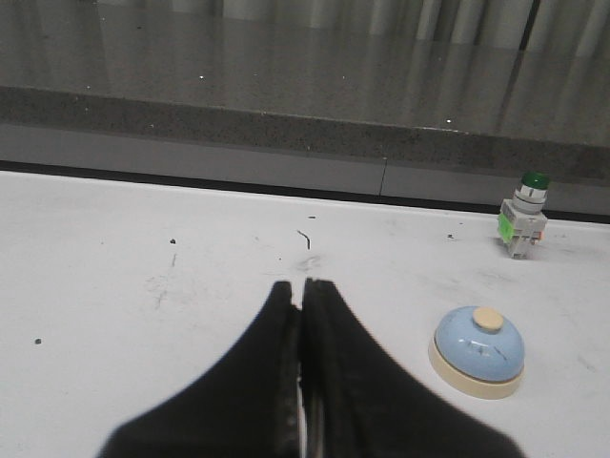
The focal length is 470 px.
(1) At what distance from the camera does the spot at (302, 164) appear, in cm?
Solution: roughly 51.9 centimeters
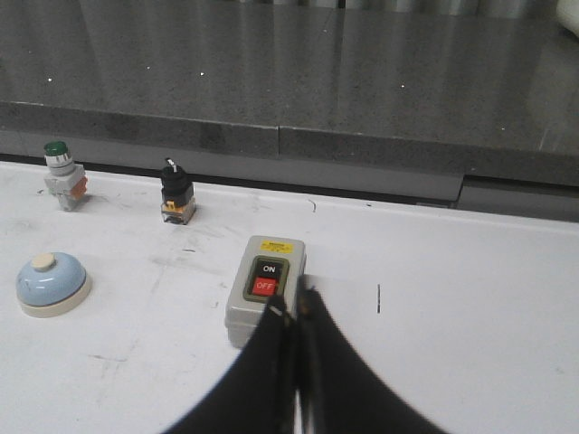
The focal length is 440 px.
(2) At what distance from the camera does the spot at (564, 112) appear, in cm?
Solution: roughly 57.1 centimeters
